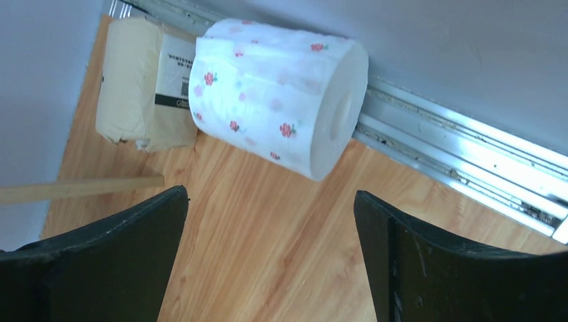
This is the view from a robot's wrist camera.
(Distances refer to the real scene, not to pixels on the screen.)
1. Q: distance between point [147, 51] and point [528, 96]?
311 mm
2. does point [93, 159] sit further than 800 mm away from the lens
nope
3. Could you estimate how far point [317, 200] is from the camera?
The camera is 290 mm from point [317, 200].
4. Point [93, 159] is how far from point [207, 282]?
Just about 287 mm.
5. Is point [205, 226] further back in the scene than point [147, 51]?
yep
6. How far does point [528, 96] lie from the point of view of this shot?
The camera is 190 mm from point [528, 96].
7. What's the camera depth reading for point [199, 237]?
Approximately 363 mm.
